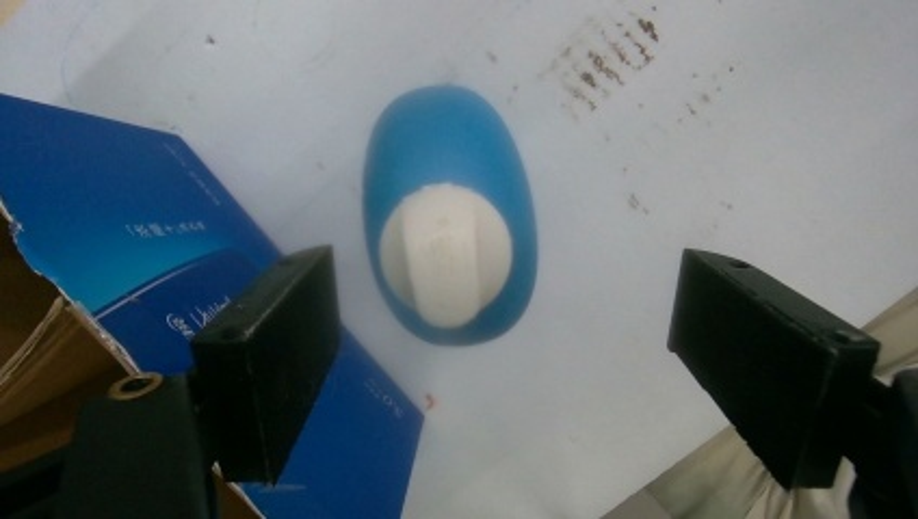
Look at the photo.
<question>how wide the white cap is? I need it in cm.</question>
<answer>~3.2 centimeters.</answer>
